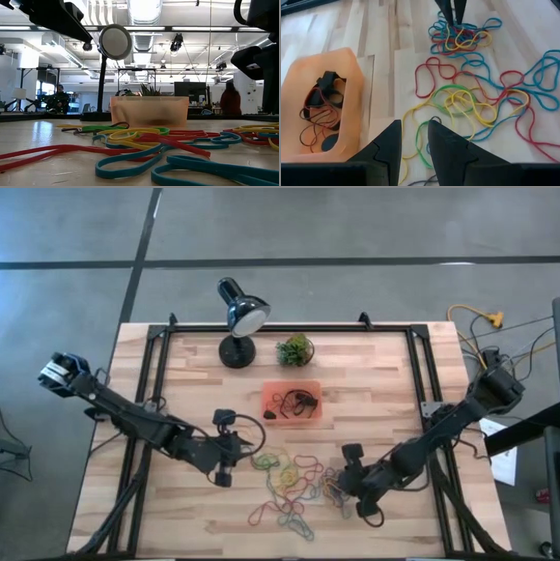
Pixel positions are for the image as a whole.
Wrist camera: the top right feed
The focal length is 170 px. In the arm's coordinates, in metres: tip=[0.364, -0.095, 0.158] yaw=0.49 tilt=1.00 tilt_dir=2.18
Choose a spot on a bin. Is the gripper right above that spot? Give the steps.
Bin: pixel (286, 90)
Where the gripper would land: (428, 177)
Offset right in the image ≈ -0.226 m
Offset up in the image ≈ 0.135 m
Image right, in the arm's axes = (cos(yaw), sin(yaw)) = (cos(0.49), sin(0.49)) = (0.882, 0.471)
Image up, in the arm's axes = (-sin(yaw), cos(yaw)) = (-0.471, 0.882)
Move = offset right × image right + offset up × image up = -0.226 × (0.882, 0.471) + 0.135 × (-0.471, 0.882) = (-0.263, 0.013) m
Target = tip + move = (0.364, -0.095) + (-0.263, 0.013) = (0.101, -0.082) m
Distance to move = √((-0.263)² + 0.013²) = 0.263 m
Lined up (within 0.02 m)? 0.263 ≥ 0.02, so no
